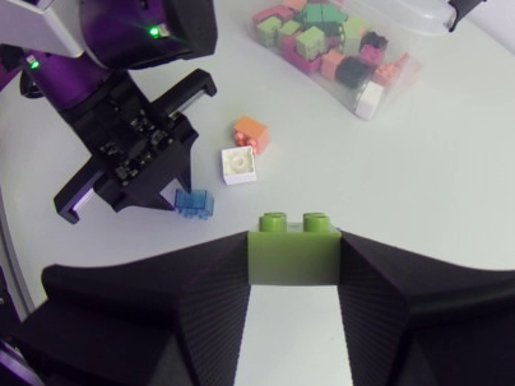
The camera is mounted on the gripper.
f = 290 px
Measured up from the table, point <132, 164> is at 15.4 cm.
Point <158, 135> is 15.3 cm above the table.
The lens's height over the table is 28.0 cm.
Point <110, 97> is 16.7 cm above the table.
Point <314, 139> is 0.0 cm above the table.
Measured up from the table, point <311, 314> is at 0.0 cm.
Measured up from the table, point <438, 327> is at 23.4 cm.
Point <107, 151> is 15.3 cm above the table.
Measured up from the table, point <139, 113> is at 15.4 cm.
